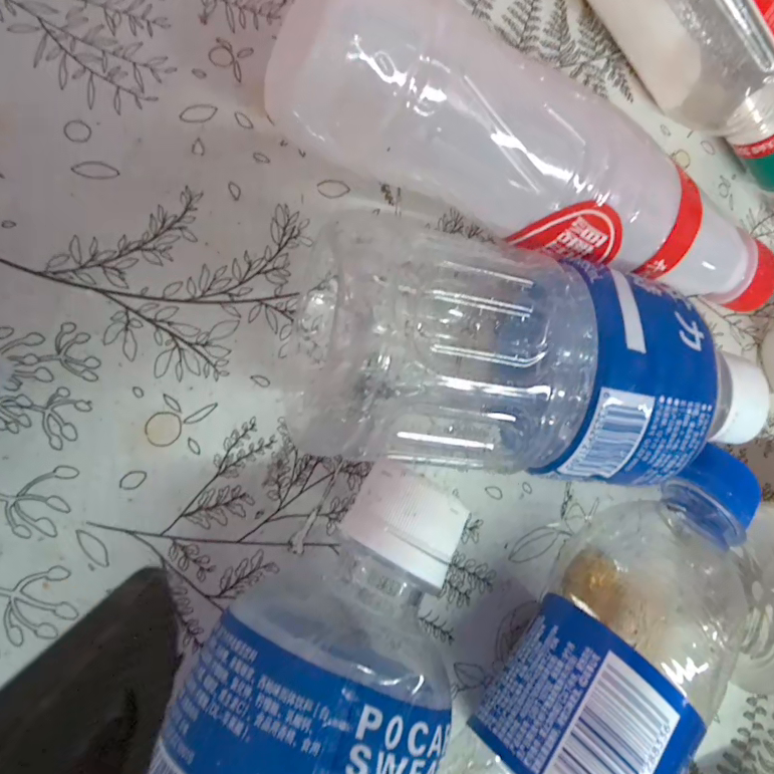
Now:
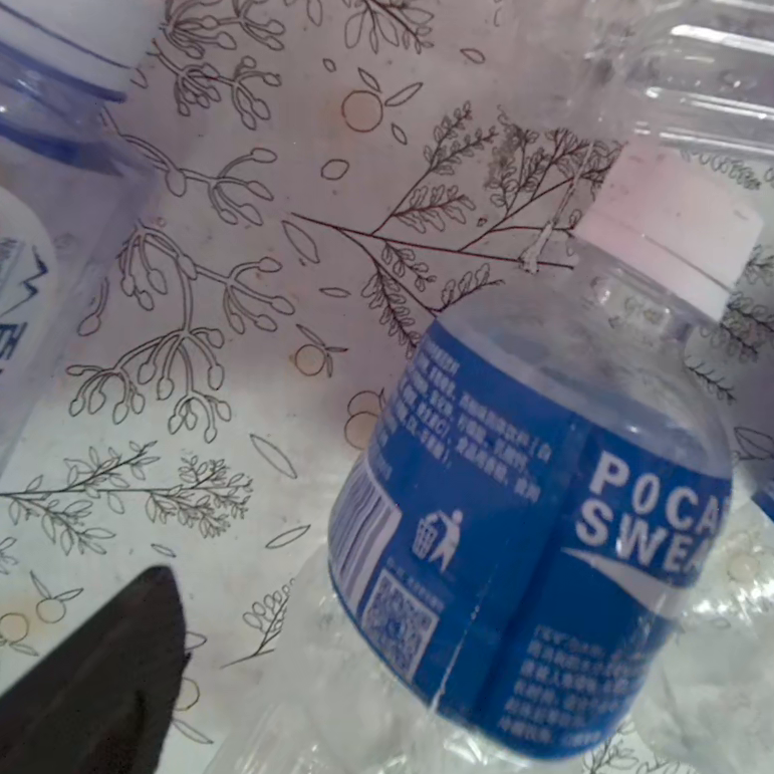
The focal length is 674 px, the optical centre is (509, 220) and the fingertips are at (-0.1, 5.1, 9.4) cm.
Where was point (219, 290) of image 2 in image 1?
[1, 604]
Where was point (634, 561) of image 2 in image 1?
out of view
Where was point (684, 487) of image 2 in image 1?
[419, 722]
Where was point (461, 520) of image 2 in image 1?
out of view
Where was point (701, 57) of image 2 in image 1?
[430, 416]
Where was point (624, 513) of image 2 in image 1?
[379, 751]
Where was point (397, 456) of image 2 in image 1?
[199, 740]
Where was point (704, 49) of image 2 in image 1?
[432, 412]
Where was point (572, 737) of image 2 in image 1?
out of view
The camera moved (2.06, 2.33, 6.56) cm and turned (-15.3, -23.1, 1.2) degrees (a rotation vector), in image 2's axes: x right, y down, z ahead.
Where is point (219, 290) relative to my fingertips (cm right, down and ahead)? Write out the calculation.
In image 1: (1, 604)
Lens distortion: small
With the camera's turn undone = (1, 604) rotated by (15.3, 23.1, -1.2) degrees = (373, 355)
Disparity in x = 373 − 219 = 154 px
Pixels from centre = 373 − 509 = -136 px
Depth = (focal length × move right − pixels from centre × move ahead) ÷ disparity = (674 × 2.06 − (-136) × 6.56) ÷ 154 = (1388.44 − (-892.16)) ÷ 154 = 2280.6 ÷ 154 = 14.8 cm
Right of the camera ≈ -6.3 cm
Down from the camera ≈ 1.4 cm
From the fingertips = (right, down, depth) − fingertips = (-6.3, 1.4, 14.8) − (-0.1, 5.1, 9.4) = (-6.2, -3.7, 5.4) cm
Between the fingers? no
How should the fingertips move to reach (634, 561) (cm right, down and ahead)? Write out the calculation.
In image 1: out of view, so can't triangulate
Depth ≈ 10.4 cm
Right of the camera ≈ 2.0 cm
Down from the camera ≈ 4.9 cm
From the fingertips = (right, down, depth) − fingertips = (2.0, 4.9, 10.4) − (-0.1, 5.1, 9.4) = (2.1, -0.2, 1.0) cm
Between the fingers? maybe
